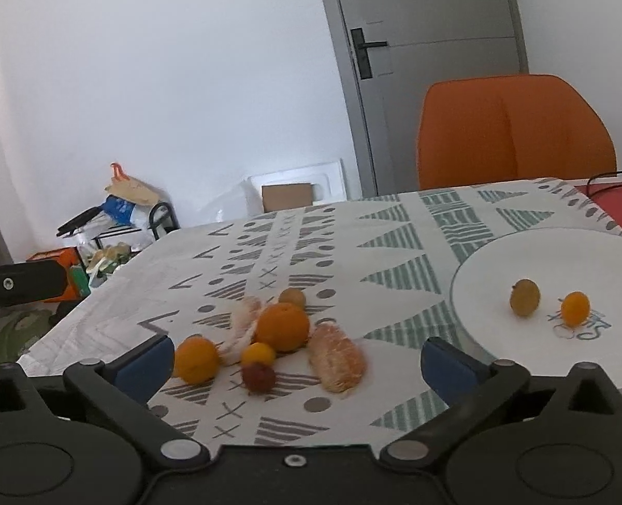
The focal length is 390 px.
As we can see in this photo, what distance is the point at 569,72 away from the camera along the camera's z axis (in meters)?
1.09

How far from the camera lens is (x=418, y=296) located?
13.50 inches

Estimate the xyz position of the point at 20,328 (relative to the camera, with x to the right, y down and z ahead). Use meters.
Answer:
(-1.919, 0.515, 2.001)

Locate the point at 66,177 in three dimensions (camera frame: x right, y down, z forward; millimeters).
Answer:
(-1517, -465, 2025)

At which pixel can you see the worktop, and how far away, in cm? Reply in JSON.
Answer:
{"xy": [388, 225], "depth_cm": 49.0}

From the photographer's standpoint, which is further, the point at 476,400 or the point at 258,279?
the point at 258,279

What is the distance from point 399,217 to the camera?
509 millimetres

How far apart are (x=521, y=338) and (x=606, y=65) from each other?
3.822ft

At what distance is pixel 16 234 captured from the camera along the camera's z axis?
2172 millimetres

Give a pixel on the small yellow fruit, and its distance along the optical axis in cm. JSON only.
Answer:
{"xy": [258, 353], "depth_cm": 29.1}

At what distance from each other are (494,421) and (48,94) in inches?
101.10

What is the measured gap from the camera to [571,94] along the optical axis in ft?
2.24

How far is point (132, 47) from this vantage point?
1652mm

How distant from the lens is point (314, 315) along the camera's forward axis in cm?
35.3

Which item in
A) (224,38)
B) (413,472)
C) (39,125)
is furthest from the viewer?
(39,125)

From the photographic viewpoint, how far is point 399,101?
1.62 metres

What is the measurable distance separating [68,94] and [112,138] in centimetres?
42.4

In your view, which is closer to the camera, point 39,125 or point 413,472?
point 413,472

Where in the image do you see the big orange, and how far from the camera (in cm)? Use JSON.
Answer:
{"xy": [283, 326], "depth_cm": 30.5}

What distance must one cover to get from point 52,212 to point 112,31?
49.33 inches
